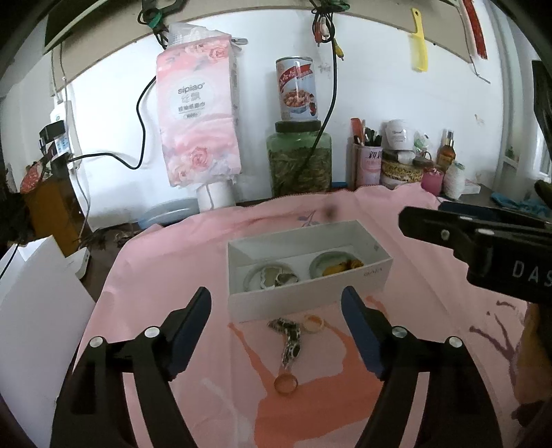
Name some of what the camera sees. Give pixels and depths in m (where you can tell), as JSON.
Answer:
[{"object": "white rectangular cardboard box", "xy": [304, 296], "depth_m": 0.210}, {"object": "clear orange ring", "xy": [286, 383]}, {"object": "pink embroidered cloth", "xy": [179, 261], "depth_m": 0.306}, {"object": "patterned silver chain", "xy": [289, 338]}, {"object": "pale cream ring", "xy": [313, 323]}]

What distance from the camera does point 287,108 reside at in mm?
304

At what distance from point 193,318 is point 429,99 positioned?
0.644m

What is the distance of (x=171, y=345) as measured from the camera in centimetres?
6.5

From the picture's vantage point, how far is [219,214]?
13.69 inches

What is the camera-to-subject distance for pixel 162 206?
441 millimetres

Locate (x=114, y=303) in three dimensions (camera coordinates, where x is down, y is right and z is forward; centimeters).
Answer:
(10.2, -23.8, 23.2)

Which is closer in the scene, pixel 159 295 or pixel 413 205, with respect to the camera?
pixel 159 295

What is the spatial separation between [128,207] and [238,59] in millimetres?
430

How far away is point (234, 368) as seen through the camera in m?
0.171

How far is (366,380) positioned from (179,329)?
0.562ft

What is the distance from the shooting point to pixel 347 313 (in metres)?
0.097

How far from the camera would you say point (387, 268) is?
220 millimetres

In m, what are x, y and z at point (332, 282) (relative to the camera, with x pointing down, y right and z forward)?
(0.050, 0.057, 0.208)

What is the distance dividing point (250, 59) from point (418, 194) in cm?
44.7

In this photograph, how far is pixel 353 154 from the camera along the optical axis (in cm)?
41.3

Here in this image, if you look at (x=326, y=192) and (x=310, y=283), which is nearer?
(x=310, y=283)

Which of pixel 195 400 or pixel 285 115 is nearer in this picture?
pixel 195 400
